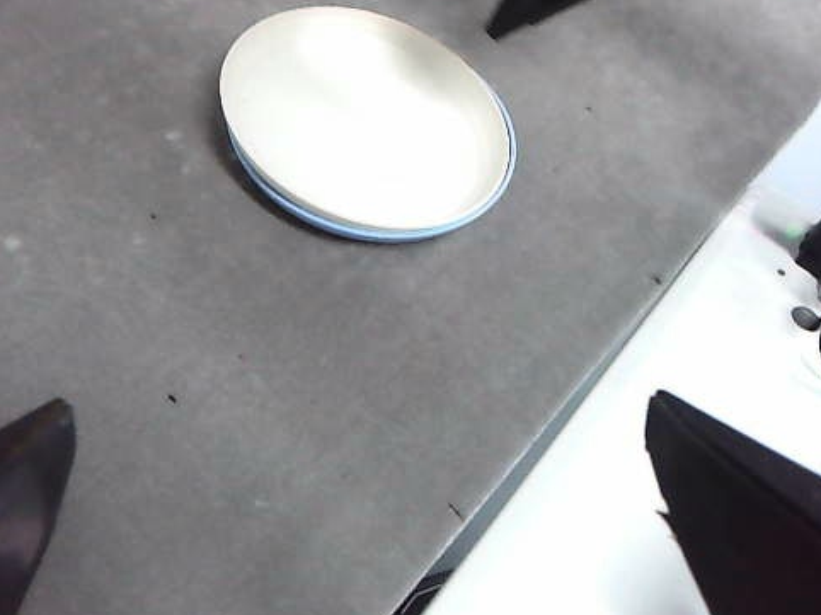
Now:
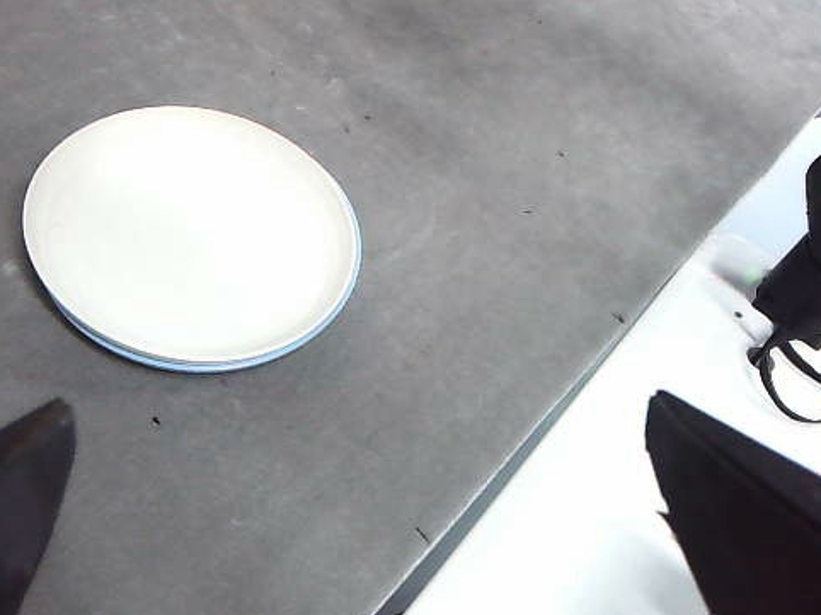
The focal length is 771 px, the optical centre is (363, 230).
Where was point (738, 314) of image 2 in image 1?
[781, 272]
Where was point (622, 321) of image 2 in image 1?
[659, 282]
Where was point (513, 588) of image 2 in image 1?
[554, 566]
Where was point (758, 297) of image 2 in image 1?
[802, 253]
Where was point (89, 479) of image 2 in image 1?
[104, 462]
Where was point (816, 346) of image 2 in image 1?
out of view
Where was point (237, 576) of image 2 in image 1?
[263, 560]
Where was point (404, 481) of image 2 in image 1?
[435, 456]
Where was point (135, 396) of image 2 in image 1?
[149, 373]
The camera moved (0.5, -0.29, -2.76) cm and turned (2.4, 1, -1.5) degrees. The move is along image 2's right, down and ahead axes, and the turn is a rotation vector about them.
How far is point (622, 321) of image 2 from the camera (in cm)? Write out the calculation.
Same point in image 1: (659, 282)
Lens distortion: small
With the camera's turn undone = (659, 282) rotated by (-2.4, -1, 1.5) degrees = (643, 322)
Disparity in x = 643 - 622 = 21 px
Pixels from centre = 643 - 363 = 280 px
Depth = (focal length * move right - pixels from centre * move ahead) / disparity = (771 * 0.5 - 280 * (-2.76)) / 21 = (385.5 - (-772.8)) / 21 = 1158.3 / 21 = 55.2 cm
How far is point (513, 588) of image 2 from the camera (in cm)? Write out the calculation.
Same point in image 1: (554, 566)
Lens distortion: small
With the camera's turn undone = (554, 566) rotated by (-2.4, -1, 1.5) degrees = (534, 609)
Disparity in x = 534 - 513 = 21 px
Pixels from centre = 534 - 363 = 171 px
Depth = (focal length * move right - pixels from centre * move ahead) / disparity = (771 * 0.5 - 171 * (-2.76)) / 21 = (385.5 - (-471.96)) / 21 = 857.46 / 21 = 40.8 cm
